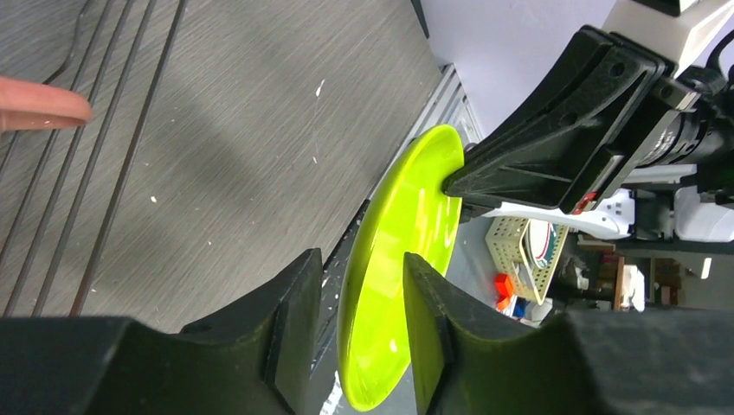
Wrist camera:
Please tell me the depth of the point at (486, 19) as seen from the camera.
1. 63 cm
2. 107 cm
1
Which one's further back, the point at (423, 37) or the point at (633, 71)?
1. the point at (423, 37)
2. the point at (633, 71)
1
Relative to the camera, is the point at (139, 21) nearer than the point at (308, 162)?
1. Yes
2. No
1
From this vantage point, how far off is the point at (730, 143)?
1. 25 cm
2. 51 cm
1
